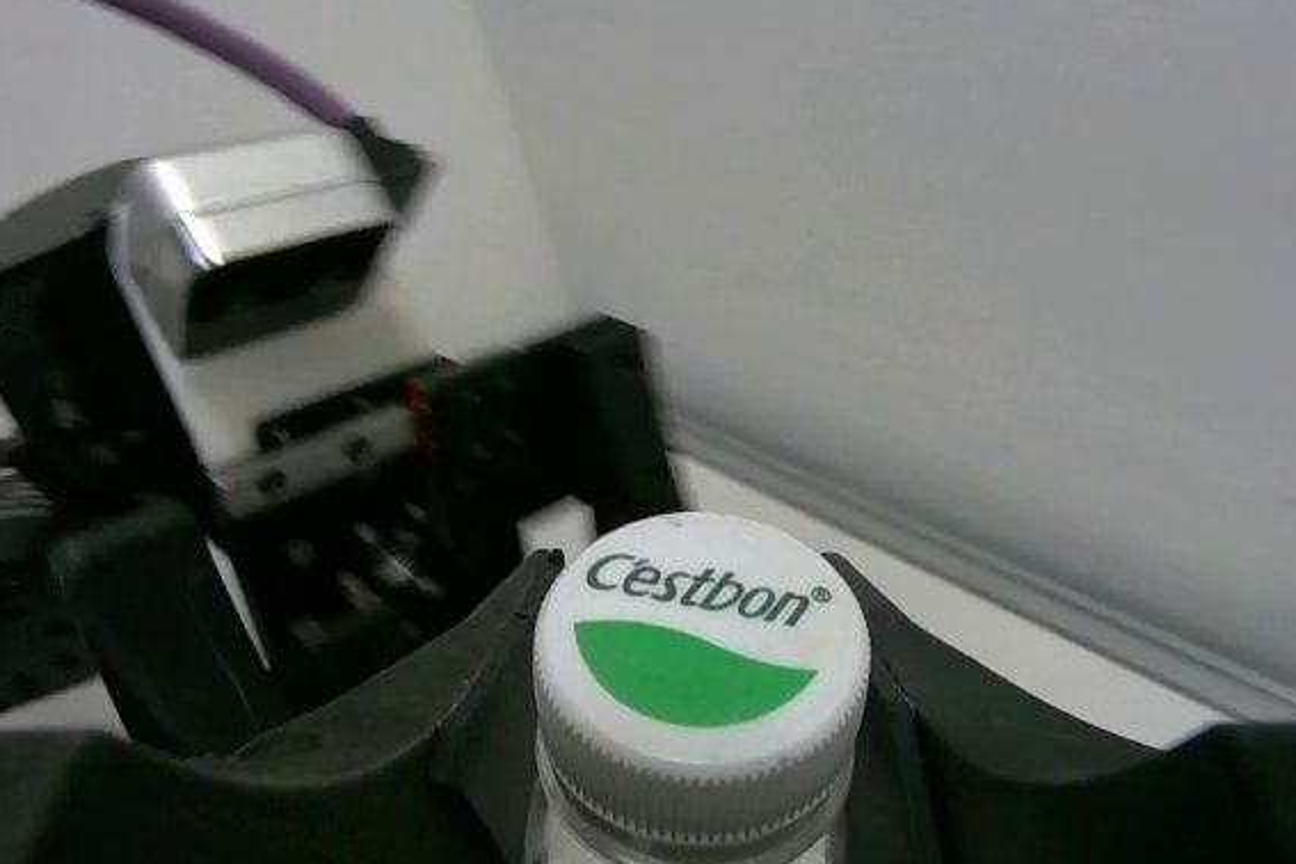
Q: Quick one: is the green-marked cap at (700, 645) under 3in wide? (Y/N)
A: Y
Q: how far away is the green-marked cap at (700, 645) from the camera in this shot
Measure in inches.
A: Approximately 4in
